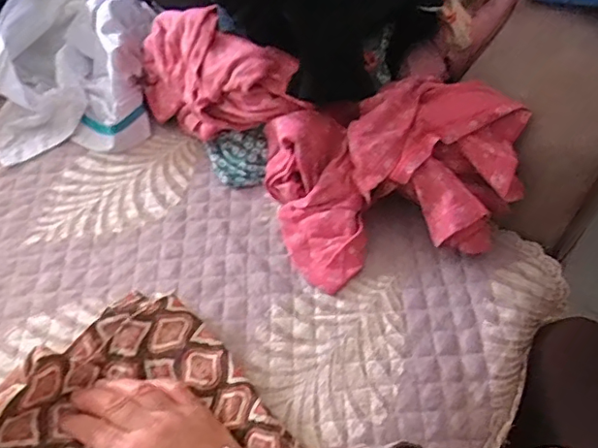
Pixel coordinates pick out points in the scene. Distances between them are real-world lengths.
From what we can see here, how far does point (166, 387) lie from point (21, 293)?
0.620ft

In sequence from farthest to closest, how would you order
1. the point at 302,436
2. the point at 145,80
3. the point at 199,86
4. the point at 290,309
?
the point at 145,80, the point at 199,86, the point at 290,309, the point at 302,436

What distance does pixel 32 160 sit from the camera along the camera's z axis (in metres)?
0.669

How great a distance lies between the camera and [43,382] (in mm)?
449

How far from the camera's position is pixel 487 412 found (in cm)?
46.8

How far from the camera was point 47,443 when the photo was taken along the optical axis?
447mm

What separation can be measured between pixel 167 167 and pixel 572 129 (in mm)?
440

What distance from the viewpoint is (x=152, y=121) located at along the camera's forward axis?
0.702 metres

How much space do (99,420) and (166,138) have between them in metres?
0.359

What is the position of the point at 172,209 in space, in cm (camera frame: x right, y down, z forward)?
(-13.4, -1.5, 61.3)

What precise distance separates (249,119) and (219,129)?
0.176 ft

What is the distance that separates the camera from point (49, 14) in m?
0.737

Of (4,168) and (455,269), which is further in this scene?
(4,168)

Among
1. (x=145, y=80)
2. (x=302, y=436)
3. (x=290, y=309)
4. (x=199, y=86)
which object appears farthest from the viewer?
(x=145, y=80)

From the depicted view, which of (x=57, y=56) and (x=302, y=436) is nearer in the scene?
(x=302, y=436)

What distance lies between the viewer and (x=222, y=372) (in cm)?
47.3

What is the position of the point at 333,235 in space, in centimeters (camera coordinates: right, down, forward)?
(3.6, 1.1, 56.5)

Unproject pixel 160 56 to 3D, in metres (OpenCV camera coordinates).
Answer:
(-0.157, -0.192, 0.659)

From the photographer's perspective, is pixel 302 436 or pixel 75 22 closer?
pixel 302 436

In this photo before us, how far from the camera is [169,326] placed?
19.40 inches

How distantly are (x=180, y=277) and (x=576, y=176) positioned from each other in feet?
1.344

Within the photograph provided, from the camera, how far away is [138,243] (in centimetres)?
58.3

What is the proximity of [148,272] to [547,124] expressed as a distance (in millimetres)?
417
